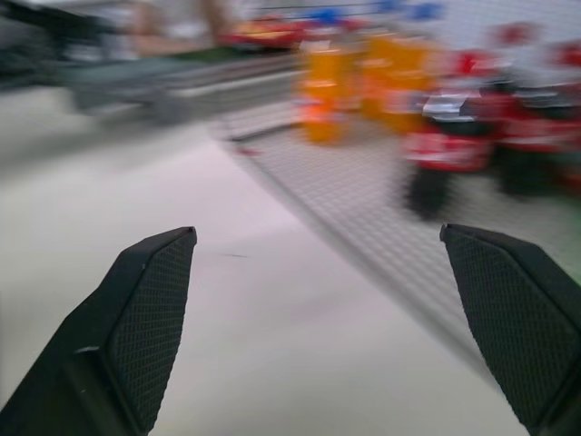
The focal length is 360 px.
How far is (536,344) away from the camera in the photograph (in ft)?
0.212

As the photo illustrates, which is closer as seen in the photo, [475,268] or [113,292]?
[113,292]

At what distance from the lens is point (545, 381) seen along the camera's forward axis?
0.063 m

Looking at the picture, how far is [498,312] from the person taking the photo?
0.076 m

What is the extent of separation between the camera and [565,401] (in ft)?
0.199

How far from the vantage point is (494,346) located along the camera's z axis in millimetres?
78

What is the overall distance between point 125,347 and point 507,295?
7.4 centimetres

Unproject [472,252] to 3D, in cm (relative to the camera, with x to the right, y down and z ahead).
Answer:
(4.6, 0.9, 8.7)

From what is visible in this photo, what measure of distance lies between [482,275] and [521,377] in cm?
2.2

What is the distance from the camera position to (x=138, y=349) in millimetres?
64

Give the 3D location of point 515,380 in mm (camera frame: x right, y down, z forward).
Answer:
(46, 33, 71)

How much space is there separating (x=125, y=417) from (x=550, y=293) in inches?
3.06

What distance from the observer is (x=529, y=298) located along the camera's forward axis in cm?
6.7

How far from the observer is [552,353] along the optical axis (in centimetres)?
6.1

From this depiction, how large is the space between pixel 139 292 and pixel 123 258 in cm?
1.2

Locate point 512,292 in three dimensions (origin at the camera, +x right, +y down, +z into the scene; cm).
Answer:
(4.6, 1.5, 7.2)

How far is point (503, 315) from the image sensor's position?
0.244 feet

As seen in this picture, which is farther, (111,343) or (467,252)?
(467,252)

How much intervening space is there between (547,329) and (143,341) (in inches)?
2.86
